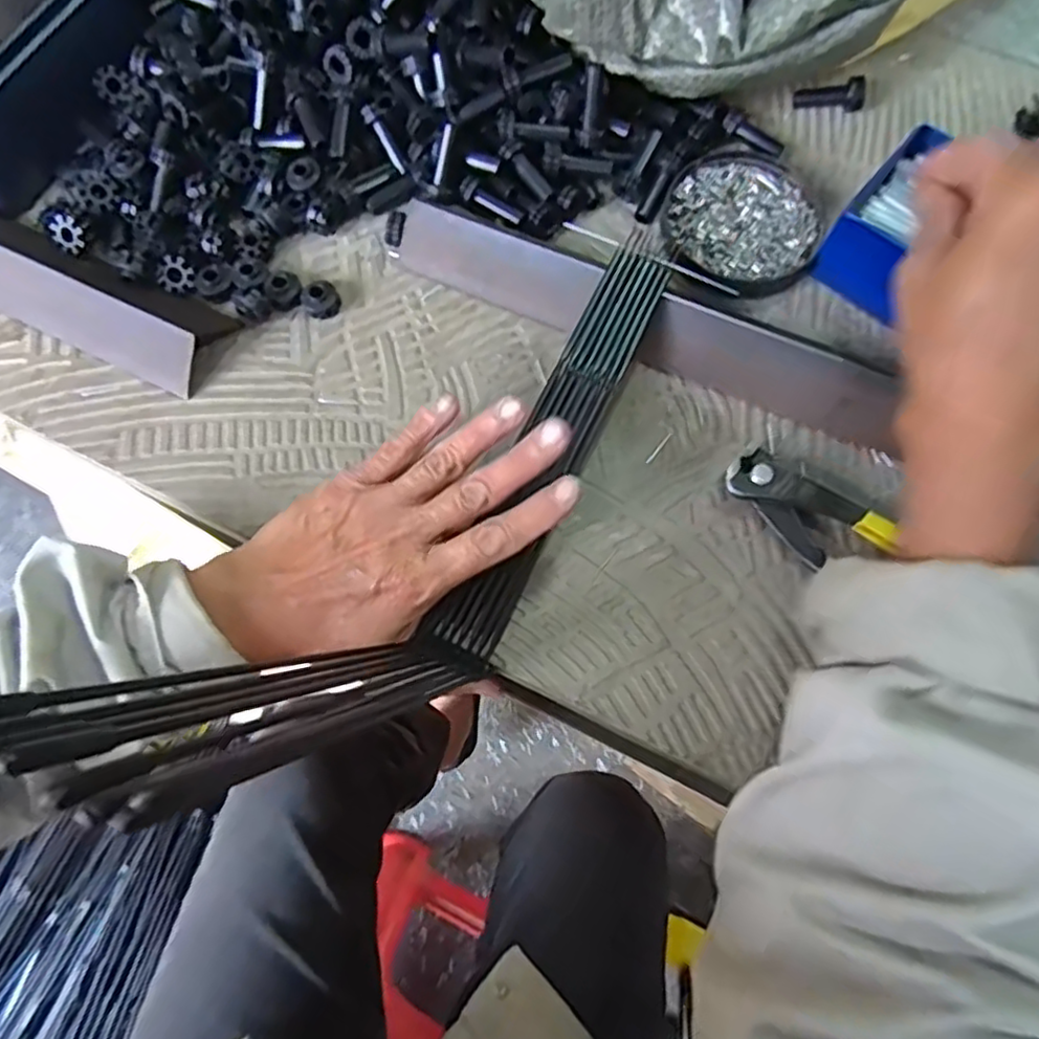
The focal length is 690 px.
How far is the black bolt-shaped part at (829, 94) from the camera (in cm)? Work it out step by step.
Edge pixels: (792, 107), (866, 89)
Actual size ≈ 4.4 cm
Size in the image = √((866 − 792)² + (107 − 89)²) = 76 px
Depth = focal length × actual size ÷ size in the image = 690 × 4.4 ÷ 76 = 39.9 cm
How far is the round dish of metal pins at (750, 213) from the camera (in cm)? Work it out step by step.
Edge pixels: (671, 185), (812, 261)
Actual size ≈ 8.8 cm
Size in the image = √((812 − 671)² + (261 − 185)²) = 160 px
Depth = focal length × actual size ÷ size in the image = 690 × 8.8 ÷ 160 = 38.0 cm
